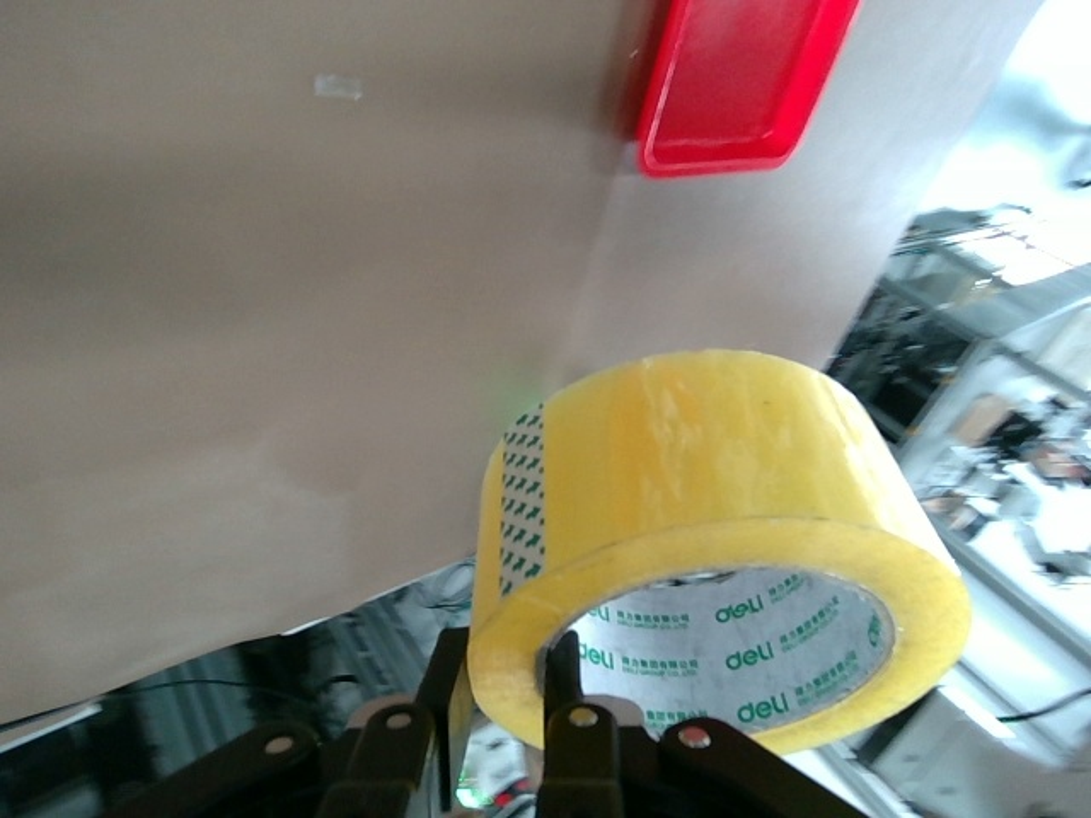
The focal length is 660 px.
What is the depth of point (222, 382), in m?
0.536
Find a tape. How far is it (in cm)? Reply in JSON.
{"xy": [710, 512], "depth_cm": 11.0}
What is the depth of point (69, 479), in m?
0.506
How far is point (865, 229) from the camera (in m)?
1.094
